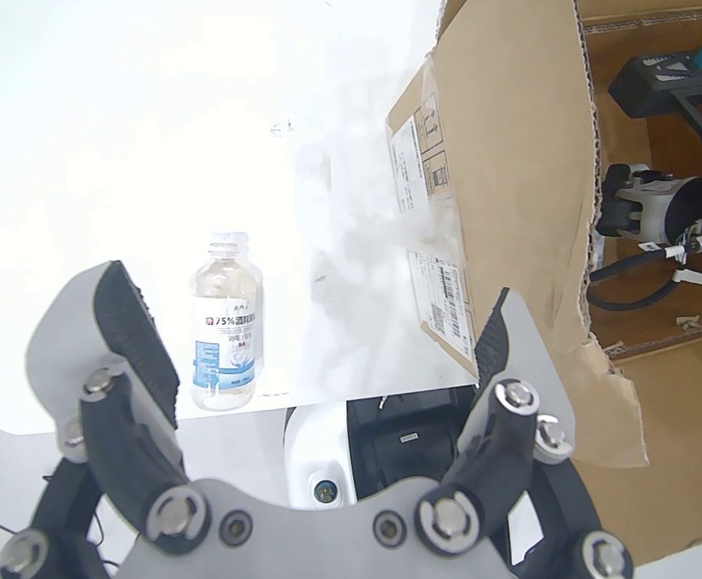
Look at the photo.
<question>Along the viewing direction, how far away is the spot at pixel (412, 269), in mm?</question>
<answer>401 mm.</answer>
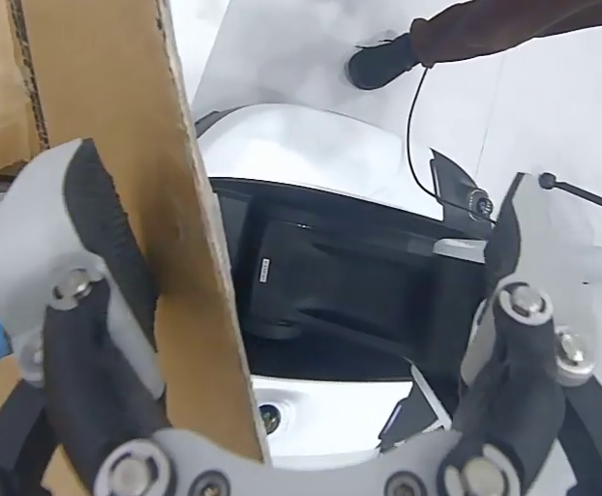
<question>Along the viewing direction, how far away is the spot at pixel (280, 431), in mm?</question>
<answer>770 mm.</answer>
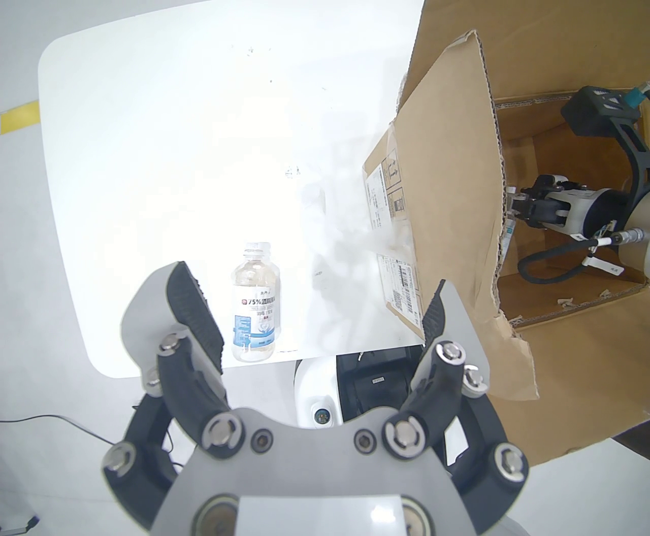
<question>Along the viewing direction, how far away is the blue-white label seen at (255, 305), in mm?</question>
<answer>316 mm.</answer>
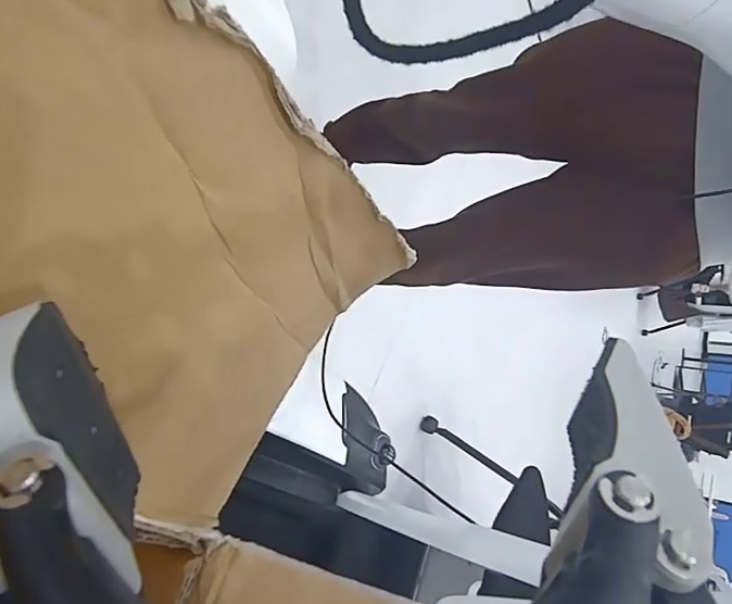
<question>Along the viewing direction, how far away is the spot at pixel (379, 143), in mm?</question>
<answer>1061 mm.</answer>
